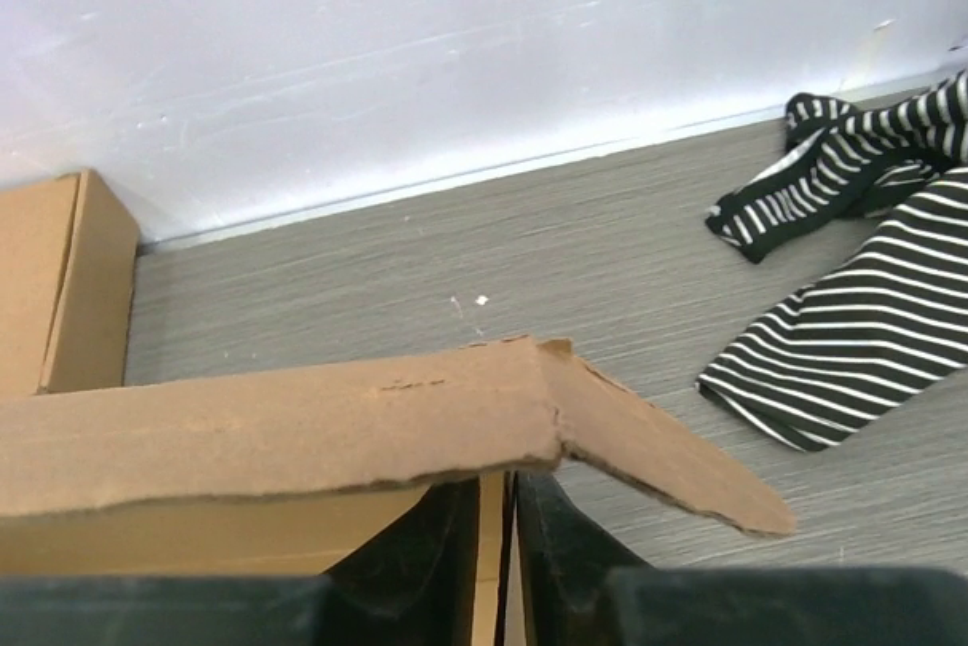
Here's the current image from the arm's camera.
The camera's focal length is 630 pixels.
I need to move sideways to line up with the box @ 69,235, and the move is 289 millimeters left.
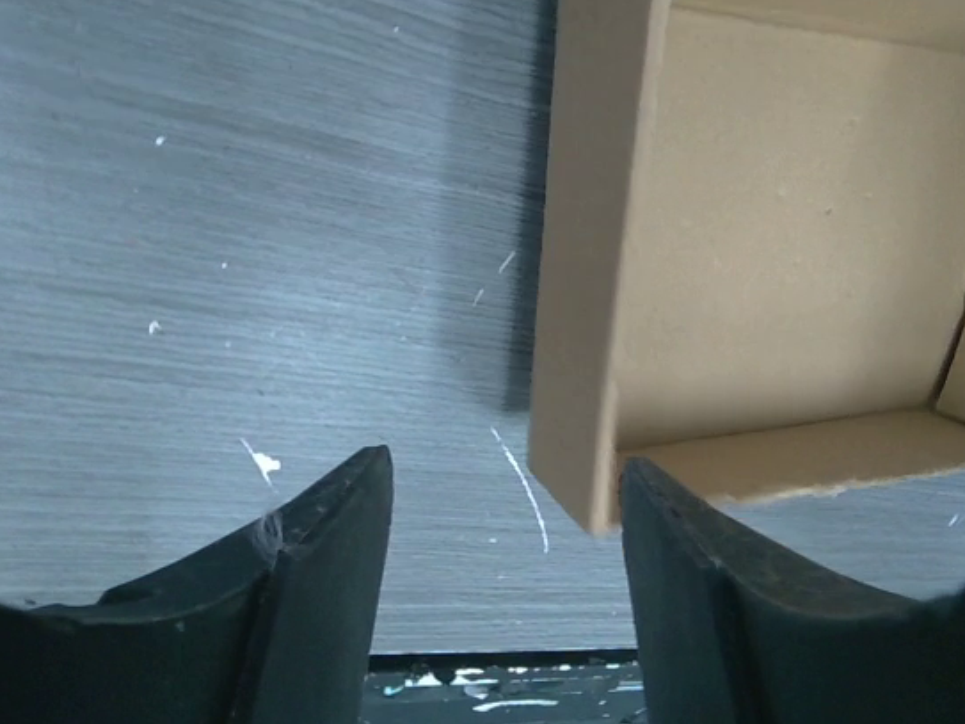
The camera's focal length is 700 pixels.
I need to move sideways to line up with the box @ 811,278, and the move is 147 millimeters right.
